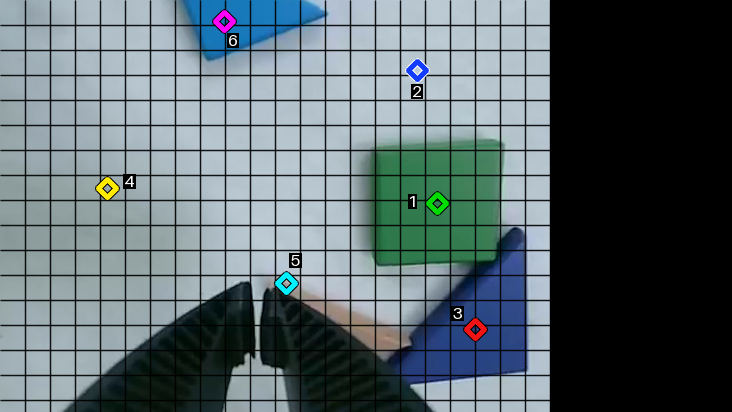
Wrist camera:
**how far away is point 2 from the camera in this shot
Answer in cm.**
14.4

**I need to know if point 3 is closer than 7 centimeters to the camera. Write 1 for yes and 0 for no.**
0

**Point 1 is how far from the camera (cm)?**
14.5

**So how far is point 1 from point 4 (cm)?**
9.9

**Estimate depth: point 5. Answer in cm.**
16.3

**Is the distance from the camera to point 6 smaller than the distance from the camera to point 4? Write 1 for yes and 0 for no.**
1

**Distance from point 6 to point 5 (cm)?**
8.0

